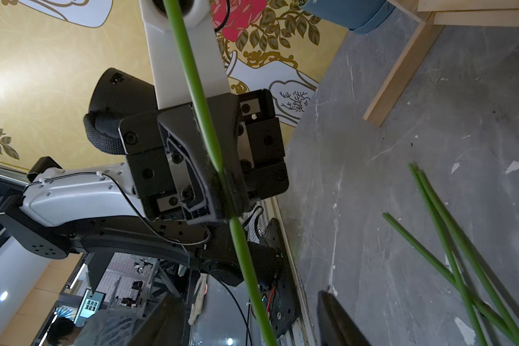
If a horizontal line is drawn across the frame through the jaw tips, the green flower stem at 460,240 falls above it.
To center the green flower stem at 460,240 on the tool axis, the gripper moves 0.180 metres right and 0.068 metres down.
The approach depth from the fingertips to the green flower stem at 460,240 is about 0.105 metres.
